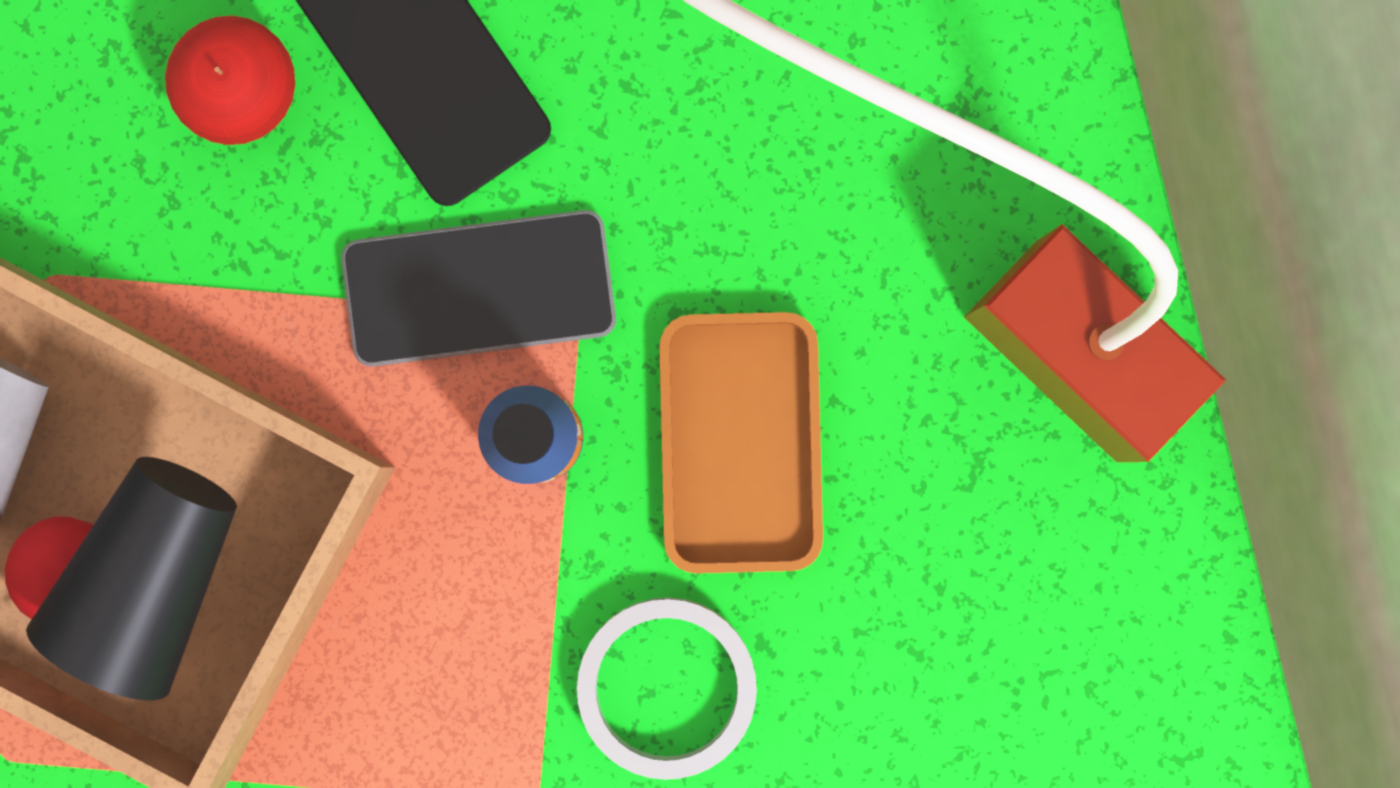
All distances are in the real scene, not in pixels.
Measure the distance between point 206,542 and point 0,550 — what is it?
0.570 ft

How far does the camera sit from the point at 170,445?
4.985 feet

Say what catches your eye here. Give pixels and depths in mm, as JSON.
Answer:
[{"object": "tray", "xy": [741, 442], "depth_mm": 1522}, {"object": "phone", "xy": [478, 288], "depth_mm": 1517}]

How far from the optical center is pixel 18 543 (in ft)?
4.824

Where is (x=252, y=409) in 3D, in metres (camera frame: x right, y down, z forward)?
(-0.230, 0.008, 1.448)

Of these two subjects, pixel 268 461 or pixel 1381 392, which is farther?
pixel 268 461

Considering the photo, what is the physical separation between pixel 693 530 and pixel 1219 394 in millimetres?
468

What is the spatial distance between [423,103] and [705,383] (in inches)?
8.46

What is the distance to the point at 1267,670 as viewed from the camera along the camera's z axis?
1.522 m

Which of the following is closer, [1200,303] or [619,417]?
[619,417]

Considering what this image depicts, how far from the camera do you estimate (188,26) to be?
60.26 inches

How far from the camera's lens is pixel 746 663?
1498mm

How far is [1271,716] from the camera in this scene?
152.1cm

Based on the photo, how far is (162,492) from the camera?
4.564 feet

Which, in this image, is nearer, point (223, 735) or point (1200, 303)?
point (223, 735)

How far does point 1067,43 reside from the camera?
60.27 inches

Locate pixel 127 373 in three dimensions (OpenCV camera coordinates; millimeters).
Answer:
(-309, -11, 1520)

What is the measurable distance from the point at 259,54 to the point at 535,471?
26.7 cm
